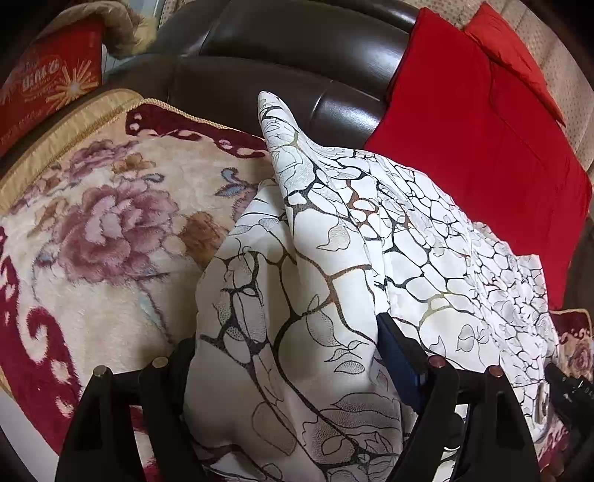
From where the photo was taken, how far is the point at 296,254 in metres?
0.114

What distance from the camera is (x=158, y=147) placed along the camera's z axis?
0.823ft

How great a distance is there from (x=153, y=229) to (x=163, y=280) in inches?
2.14

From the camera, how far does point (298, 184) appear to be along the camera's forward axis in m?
0.134

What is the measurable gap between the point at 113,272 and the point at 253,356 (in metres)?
0.126

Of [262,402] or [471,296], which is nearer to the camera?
[262,402]

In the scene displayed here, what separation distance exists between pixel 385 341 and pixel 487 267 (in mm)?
246

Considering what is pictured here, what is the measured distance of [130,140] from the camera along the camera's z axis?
253 mm

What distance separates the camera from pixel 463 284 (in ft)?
0.539

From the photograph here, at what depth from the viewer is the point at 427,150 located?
344mm

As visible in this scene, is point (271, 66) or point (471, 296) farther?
point (271, 66)

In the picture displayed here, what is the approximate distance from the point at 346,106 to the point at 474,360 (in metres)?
0.403

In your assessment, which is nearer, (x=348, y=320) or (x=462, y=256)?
(x=348, y=320)

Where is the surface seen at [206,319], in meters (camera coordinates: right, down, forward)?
(-0.042, 0.030, 0.099)

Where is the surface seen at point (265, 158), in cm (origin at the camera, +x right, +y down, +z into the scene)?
(-4.2, -13.2, 29.1)

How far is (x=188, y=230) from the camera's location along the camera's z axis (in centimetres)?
17.7

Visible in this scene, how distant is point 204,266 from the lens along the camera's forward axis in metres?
0.159
